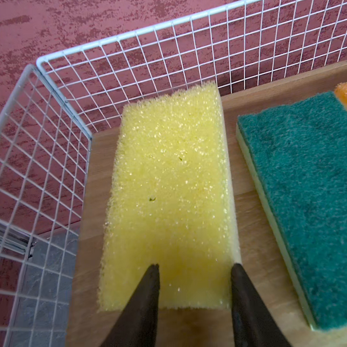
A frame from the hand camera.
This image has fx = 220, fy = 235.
If the end effector travels 79 millimeters straight along where it's pointed, does it stop short of the yellow sponge located at (x=169, y=188)? Write 1 for yes and 0 for no.
=> 0
In gripper terms, how much left/right and up/down until the tool tip points at the yellow sponge located at (x=169, y=188)?
=> Left by 12 millimeters, up by 21 millimeters.
